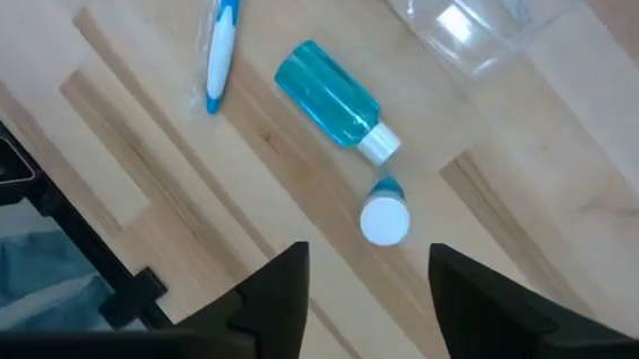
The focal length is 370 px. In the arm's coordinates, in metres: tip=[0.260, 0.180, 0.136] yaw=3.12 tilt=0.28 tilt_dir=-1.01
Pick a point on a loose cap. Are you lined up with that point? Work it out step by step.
Loose cap: pixel (386, 220)
Going straight down, the gripper lands at: (378, 220)
Error right in the picture ≈ 0.003 m
Error up in the picture ≈ 0.000 m
Picture right, in the arm's axes = (cos(yaw), sin(yaw)) = (cos(3.12), sin(3.12)) = (-1.000, 0.022)
Picture up, in the arm's axes = (-sin(yaw), cos(yaw)) = (-0.022, -1.000)
Move = error right × picture right + error up × picture up = 0.003 × (-1.000, 0.022) + 0.000 × (-0.022, -1.000) = (-0.003, 0.000) m
Target = tip + move = (0.260, 0.180) + (-0.003, 0.000) = (0.257, 0.180) m
Distance to move = √((-0.003)² + 0.000²) = 0.003 m
Lined up (within 0.02 m)? 0.003 < 0.02, so yes
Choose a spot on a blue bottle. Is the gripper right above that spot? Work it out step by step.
Blue bottle: pixel (331, 97)
Going straight down, the gripper lands at: (378, 220)
Error right in the picture ≈ -0.033 m
Error up in the picture ≈ 0.063 m
Picture right, in the arm's axes = (cos(yaw), sin(yaw)) = (cos(3.12), sin(3.12)) = (-1.000, 0.022)
Picture up, in the arm's axes = (-sin(yaw), cos(yaw)) = (-0.022, -1.000)
Move = error right × picture right + error up × picture up = -0.033 × (-1.000, 0.022) + 0.063 × (-0.022, -1.000) = (0.032, -0.064) m
Target = tip + move = (0.260, 0.180) + (0.032, -0.064) = (0.292, 0.116) m
Distance to move = √(0.032² + (-0.064)²) = 0.072 m
Lined up (within 0.02 m)? 0.072 ≥ 0.02, so no
